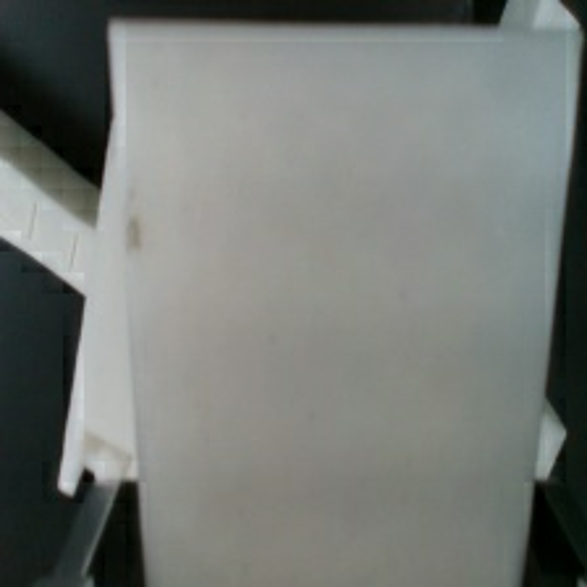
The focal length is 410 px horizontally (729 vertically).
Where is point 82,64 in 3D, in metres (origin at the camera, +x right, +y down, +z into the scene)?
(-0.110, -0.064, 0.212)

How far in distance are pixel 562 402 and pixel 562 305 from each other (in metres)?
0.04

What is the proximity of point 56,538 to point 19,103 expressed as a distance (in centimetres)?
15.4

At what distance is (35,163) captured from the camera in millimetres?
206

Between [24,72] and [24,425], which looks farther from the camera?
[24,425]

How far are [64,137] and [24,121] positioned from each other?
20 millimetres

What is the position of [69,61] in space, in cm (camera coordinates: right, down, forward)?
(-11.6, -6.5, 21.1)

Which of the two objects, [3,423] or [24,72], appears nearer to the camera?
[24,72]

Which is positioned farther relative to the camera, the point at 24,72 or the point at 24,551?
the point at 24,551

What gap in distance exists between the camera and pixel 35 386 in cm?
24.5

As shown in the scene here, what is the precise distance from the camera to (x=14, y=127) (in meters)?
0.21

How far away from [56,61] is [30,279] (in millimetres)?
70

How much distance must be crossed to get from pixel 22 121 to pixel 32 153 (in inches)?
0.65

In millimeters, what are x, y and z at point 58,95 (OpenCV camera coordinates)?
(-123, -56, 214)

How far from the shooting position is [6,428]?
0.818 ft

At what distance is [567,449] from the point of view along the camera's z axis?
274 millimetres

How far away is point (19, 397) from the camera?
246 millimetres

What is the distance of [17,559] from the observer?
26.9 centimetres

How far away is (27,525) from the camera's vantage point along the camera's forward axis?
264mm

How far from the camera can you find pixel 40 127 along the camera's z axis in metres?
0.22
